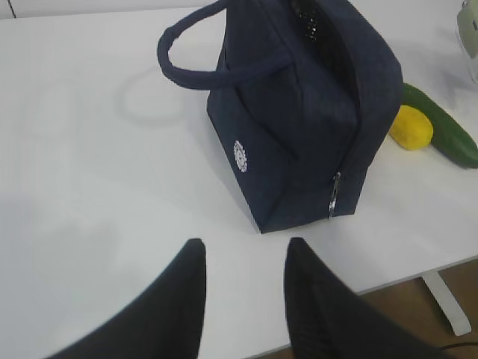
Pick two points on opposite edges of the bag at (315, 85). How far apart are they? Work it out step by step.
Physical size ≈ 20.9 cm
Edge pixels: (221, 144), (386, 43)
Size in the image = √((386 - 221)² + (144 - 43)²) = 193 px
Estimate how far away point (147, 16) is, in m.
0.64
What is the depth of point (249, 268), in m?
0.38
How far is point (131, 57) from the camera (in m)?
0.57
